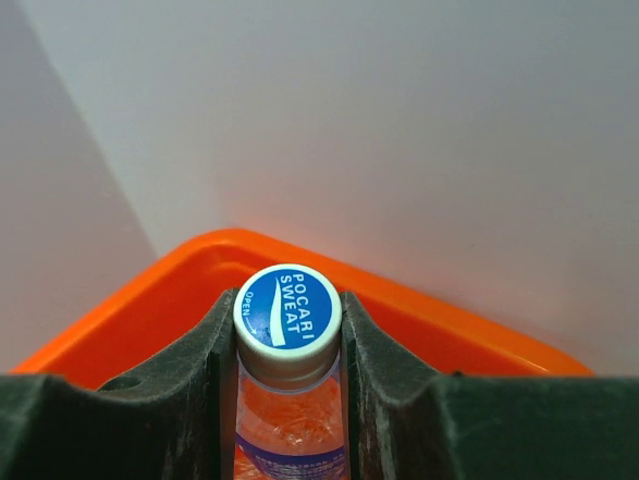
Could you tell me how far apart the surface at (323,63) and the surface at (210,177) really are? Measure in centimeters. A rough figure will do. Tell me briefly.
I get 15 cm.

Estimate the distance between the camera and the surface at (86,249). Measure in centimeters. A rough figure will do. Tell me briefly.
Close to 42 cm.

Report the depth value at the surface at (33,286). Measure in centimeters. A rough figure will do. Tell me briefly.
It's roughly 39 cm from the lens.

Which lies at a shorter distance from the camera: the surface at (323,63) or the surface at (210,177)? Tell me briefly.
That's the surface at (323,63).

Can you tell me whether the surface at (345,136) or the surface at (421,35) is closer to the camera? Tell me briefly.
The surface at (421,35), I think.

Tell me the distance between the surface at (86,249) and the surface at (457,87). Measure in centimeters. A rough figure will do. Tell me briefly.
They're about 39 cm apart.

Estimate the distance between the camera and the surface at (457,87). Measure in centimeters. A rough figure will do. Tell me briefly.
That's 18 cm.

